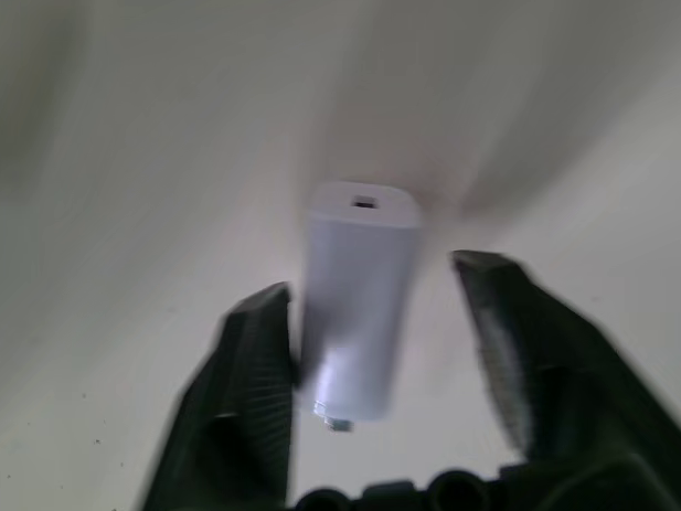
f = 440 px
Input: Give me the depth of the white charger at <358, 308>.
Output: 8.9 cm
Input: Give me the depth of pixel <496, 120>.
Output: 10.6 cm
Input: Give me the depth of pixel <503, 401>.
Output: 7.9 cm
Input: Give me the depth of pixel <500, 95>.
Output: 10.4 cm
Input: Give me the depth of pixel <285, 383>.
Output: 8.4 cm
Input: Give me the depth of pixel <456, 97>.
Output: 10.4 cm
